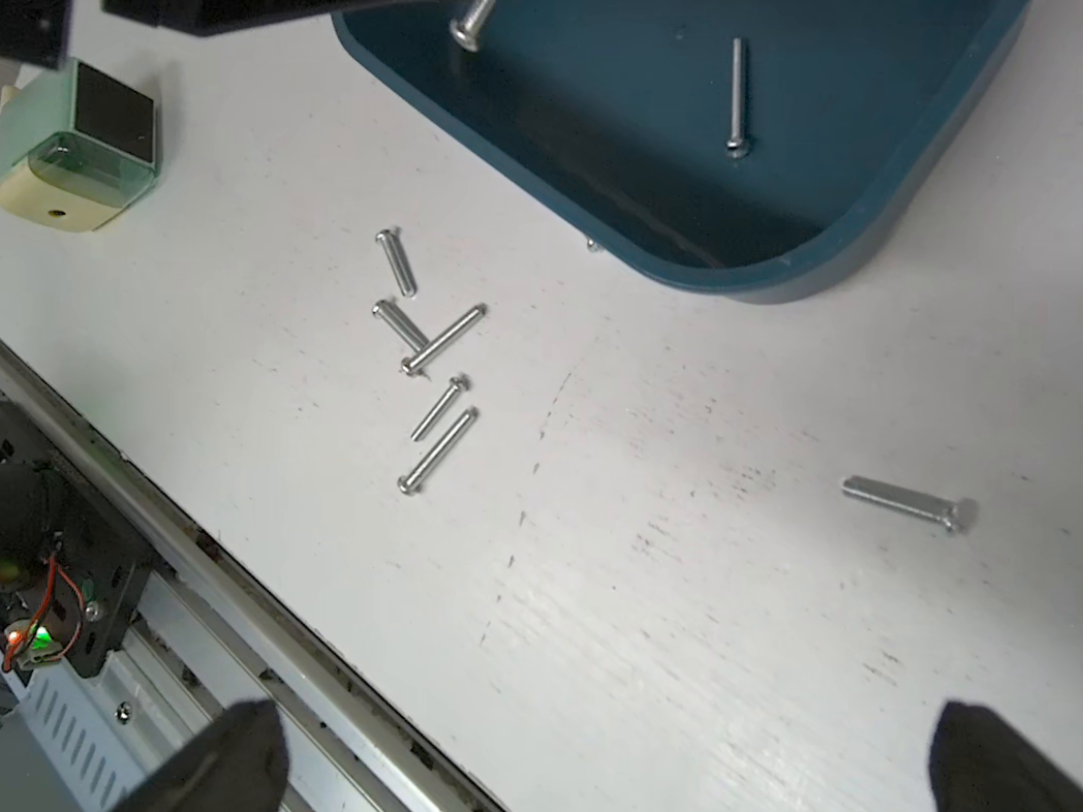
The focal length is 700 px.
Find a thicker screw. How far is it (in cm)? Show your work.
Pixel: (411, 481)
Opposite edges: (401, 492), (477, 413)
Span in the image = sqrt((477 - 401)^2 + (492 - 413)^2) = 110 px
Real span ≈ 4.5 cm
Distance = focal length * real span / span in the image = 700 * 4.5 / 110 = 28.6 cm
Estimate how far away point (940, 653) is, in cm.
20.2
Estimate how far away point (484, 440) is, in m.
0.29
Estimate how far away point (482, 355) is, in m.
0.29
